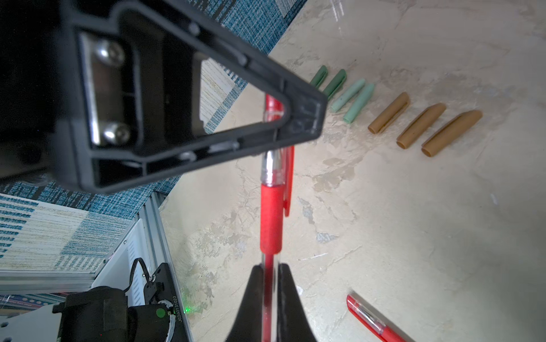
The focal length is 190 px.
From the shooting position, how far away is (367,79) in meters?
0.290

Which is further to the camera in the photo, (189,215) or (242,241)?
(189,215)

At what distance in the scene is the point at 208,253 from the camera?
0.342 metres

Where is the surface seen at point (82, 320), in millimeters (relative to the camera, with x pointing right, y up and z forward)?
(-224, -170, 230)

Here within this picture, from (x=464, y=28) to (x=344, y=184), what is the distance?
0.234 metres

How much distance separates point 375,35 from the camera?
313 millimetres

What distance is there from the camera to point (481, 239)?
0.168 meters

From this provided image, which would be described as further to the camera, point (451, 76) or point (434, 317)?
point (451, 76)

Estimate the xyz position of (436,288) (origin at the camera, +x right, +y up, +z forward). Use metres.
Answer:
(0.149, -0.101, 0.172)

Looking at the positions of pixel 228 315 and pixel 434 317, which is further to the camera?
pixel 228 315

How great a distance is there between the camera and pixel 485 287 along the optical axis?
15.7 cm

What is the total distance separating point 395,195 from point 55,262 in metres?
0.759

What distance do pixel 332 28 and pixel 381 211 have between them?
1.116 feet

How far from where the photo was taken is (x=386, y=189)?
223mm

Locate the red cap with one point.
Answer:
[272, 165]

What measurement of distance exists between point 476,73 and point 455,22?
8.5 centimetres

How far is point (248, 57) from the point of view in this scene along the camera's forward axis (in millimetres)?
62

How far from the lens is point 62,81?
0.050 metres
